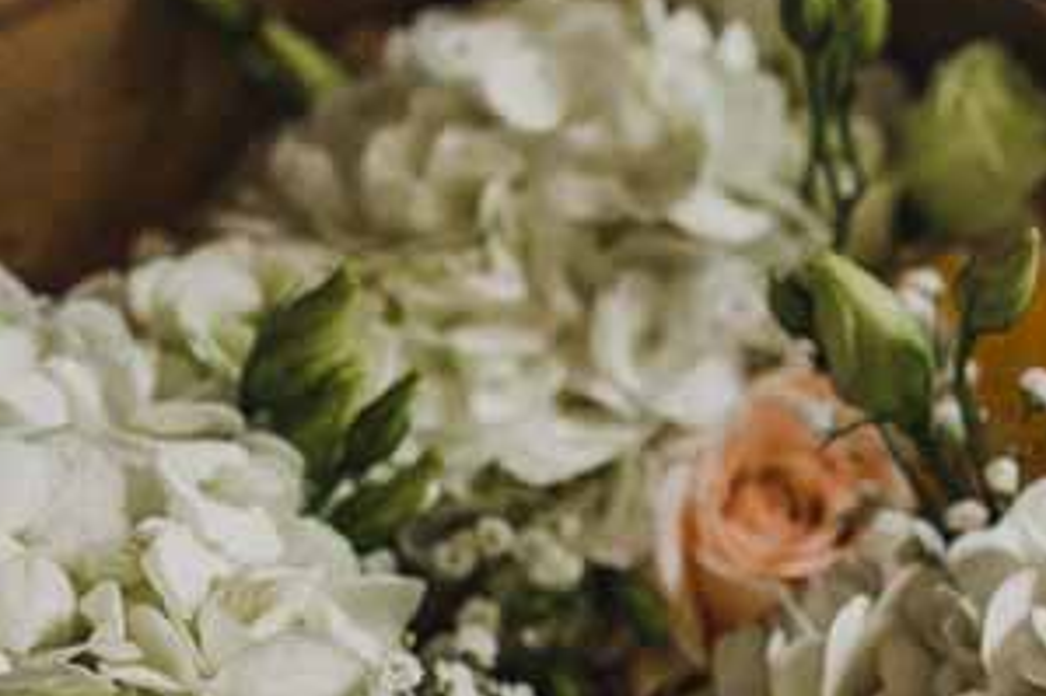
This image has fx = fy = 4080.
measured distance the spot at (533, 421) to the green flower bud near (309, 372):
69 millimeters
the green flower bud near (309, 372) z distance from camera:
783 millimeters
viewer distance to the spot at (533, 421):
842 millimeters
